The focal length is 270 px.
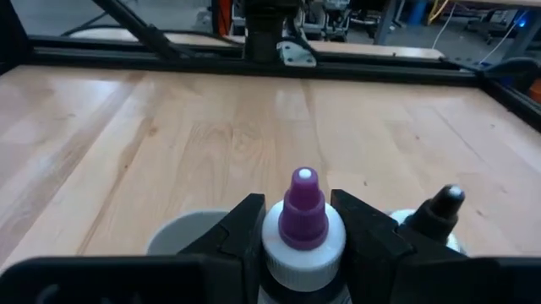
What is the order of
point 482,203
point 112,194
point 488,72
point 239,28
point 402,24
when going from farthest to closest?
point 402,24 → point 239,28 → point 488,72 → point 482,203 → point 112,194

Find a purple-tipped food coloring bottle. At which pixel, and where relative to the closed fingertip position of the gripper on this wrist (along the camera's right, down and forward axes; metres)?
(303, 221), offset (-0.002, 0.000, -0.035)

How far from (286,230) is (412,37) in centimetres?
354.3

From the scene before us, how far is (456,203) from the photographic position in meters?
0.083

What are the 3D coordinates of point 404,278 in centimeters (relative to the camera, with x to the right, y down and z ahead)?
(2.7, 2.5, 5.5)

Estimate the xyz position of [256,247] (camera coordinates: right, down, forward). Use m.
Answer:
(-0.004, 0.027, 0.079)

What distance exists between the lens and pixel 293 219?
7.5 cm

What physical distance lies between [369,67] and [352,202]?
1.304ft

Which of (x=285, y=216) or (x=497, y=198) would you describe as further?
(x=497, y=198)

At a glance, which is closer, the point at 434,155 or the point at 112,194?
the point at 112,194

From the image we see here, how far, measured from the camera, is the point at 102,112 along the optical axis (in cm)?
32.2

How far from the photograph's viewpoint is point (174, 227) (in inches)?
4.69

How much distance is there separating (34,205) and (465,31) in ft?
14.248

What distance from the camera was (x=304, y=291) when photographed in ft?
0.266

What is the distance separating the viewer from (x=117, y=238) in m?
0.200

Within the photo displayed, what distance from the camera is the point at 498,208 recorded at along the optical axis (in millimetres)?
248

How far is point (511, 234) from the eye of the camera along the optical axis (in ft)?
0.745

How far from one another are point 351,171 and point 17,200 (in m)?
0.290
